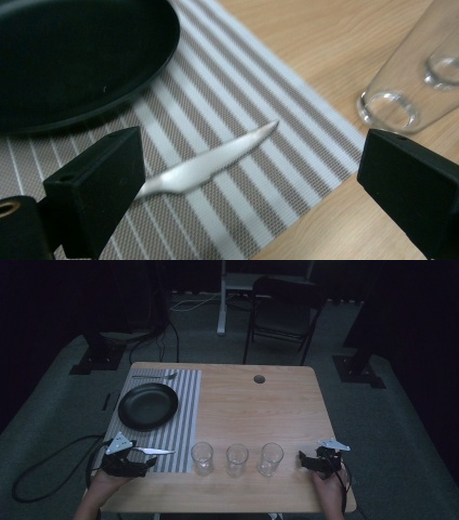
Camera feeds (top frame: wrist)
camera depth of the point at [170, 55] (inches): 7.9
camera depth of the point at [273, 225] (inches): 6.2
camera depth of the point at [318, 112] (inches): 8.4
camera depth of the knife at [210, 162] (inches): 6.8
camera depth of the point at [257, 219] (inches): 6.2
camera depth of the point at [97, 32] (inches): 9.3
